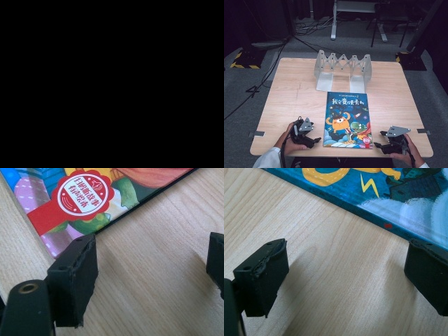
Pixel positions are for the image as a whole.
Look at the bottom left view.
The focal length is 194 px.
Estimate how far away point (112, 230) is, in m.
0.12
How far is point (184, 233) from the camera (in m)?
0.12
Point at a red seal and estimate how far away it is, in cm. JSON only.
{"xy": [83, 194], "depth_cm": 12.5}
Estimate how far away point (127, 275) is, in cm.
10.7
